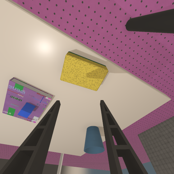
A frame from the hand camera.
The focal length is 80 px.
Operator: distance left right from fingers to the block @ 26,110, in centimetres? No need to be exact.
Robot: left 17
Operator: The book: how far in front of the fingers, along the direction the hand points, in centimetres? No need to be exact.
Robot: 9
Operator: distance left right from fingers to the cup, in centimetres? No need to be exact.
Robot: right 4
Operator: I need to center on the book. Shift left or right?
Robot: left
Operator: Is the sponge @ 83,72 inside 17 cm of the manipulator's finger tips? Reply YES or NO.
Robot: YES
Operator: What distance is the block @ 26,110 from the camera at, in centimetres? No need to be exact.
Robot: 25
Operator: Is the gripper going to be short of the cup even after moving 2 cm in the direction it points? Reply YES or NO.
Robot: YES
